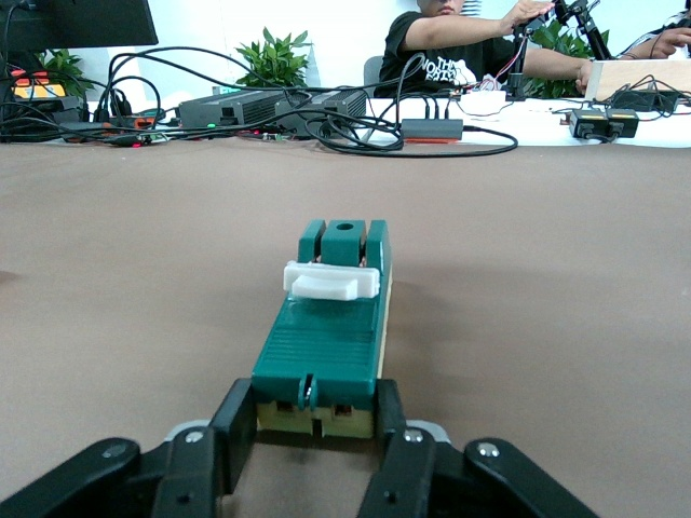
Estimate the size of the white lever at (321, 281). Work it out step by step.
Physical span ≈ 3.9 cm
Opposite edges: (284, 278), (378, 286)
Span in the image = sqrt((378 - 284)^2 + (286 - 278)^2) = 94 px
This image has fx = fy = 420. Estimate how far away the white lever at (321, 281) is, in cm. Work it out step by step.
Distance from the camera = focal length * physical span / span in the image = 420 * 3.9 / 94 = 17.4 cm
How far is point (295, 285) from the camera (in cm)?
16.8
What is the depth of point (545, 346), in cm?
20.0
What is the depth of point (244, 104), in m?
0.70
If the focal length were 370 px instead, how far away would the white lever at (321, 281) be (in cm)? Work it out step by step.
Distance from the camera = focal length * physical span / span in the image = 370 * 3.9 / 94 = 15.4 cm
